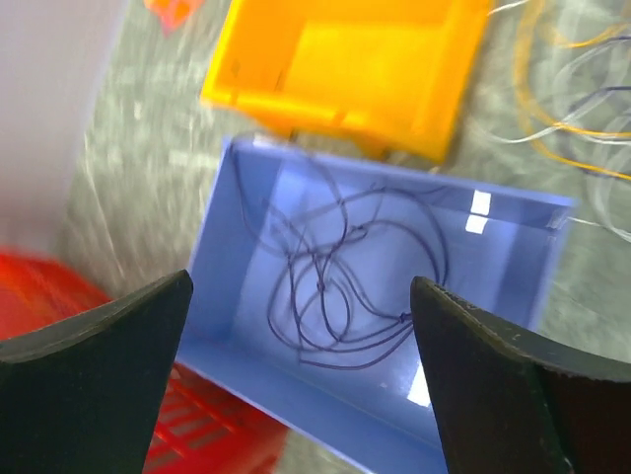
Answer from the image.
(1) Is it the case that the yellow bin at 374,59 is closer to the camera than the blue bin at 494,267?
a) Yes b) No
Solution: b
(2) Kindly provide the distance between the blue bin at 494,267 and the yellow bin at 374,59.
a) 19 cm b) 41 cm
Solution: a
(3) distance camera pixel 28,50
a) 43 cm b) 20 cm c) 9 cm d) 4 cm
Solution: a
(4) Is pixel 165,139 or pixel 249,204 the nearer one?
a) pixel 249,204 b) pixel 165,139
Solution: a
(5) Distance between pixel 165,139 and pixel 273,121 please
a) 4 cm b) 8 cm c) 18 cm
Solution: c
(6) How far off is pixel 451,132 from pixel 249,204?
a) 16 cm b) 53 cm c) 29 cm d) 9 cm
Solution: a
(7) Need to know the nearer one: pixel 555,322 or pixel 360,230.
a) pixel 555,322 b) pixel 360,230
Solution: a
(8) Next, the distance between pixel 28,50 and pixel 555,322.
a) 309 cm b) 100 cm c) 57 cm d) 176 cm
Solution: c
